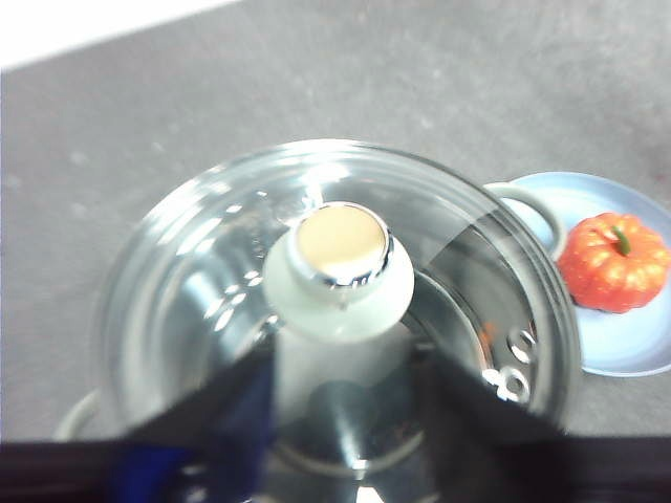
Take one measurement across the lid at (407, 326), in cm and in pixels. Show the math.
Actual span ≈ 25.0 cm
Opposite edges: (119, 259), (578, 367)
Span in the image = √((578 - 119)² + (367 - 259)²) = 472 px
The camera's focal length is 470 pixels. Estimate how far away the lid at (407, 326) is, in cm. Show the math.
Distance = focal length × actual span / span in the image = 470 × 25.0 / 472 = 24.9 cm
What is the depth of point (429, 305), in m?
0.307
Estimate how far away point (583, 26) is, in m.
0.640
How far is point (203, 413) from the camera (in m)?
0.088
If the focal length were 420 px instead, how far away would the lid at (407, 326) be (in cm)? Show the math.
Distance = focal length × actual span / span in the image = 420 × 25.0 / 472 = 22.2 cm
